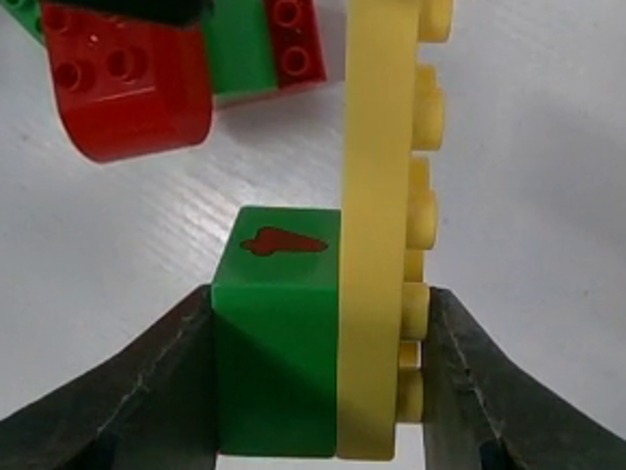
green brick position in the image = (277, 335)
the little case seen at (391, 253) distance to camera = little case not found
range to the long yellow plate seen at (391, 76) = 11.3 cm
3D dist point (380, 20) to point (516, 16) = 17.8 cm
